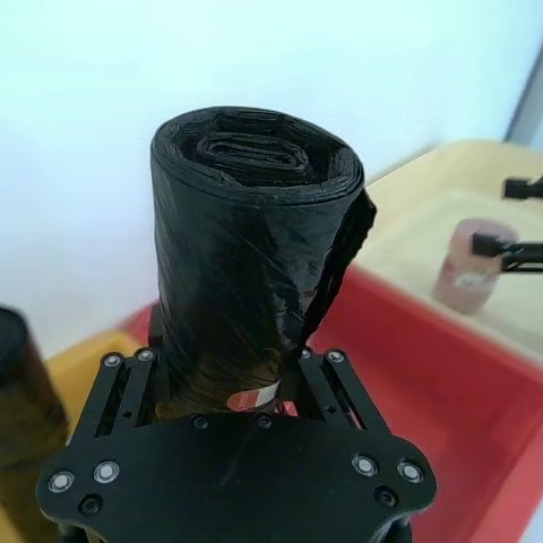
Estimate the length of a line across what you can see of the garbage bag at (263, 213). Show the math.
True size ≈ 9.4 cm
Edges: (260, 109), (269, 402)
Size in the image = √((269 − 260)² + (402 − 109)²) = 293 px
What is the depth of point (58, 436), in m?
0.208
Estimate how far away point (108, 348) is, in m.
0.302
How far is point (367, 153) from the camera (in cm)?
46.2
